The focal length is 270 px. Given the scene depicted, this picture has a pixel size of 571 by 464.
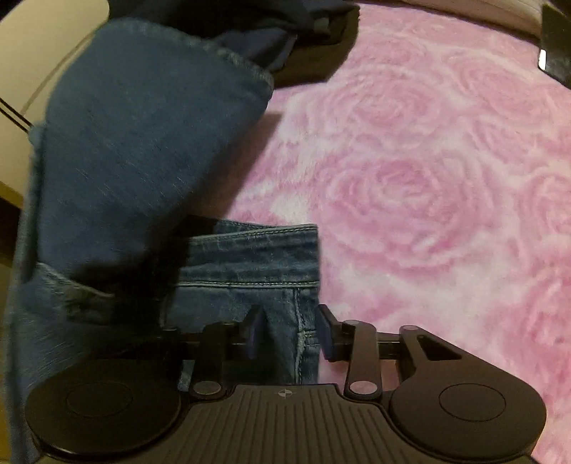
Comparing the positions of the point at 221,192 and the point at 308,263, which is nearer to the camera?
the point at 308,263

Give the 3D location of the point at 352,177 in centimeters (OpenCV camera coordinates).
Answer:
(4.6, -5.2, 19.0)

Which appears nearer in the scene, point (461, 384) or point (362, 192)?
point (461, 384)

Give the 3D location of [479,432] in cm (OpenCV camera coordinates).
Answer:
(4.0, 3.9, 3.4)

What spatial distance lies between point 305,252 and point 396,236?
61mm

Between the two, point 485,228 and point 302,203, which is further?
point 302,203

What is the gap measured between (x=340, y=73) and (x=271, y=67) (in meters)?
0.075

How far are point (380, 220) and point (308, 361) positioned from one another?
0.102 m

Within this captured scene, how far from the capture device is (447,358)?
6.8 centimetres

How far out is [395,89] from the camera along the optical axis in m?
0.214

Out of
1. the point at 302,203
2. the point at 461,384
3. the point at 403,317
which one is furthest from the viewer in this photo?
the point at 302,203

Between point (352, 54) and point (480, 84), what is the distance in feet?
0.508

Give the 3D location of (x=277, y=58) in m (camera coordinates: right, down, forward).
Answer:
(-0.014, -0.197, 0.225)

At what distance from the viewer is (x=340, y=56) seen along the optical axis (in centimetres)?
24.1

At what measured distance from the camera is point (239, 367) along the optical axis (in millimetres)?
137

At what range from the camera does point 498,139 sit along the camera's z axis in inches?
6.39

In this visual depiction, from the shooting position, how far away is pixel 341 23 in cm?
22.8

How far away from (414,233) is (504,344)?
0.096 metres

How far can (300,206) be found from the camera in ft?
0.635

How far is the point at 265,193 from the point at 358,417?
0.182m

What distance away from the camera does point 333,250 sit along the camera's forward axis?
0.173 m

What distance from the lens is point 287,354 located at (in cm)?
13.6

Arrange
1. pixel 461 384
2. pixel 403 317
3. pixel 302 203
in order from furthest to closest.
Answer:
1. pixel 302 203
2. pixel 403 317
3. pixel 461 384
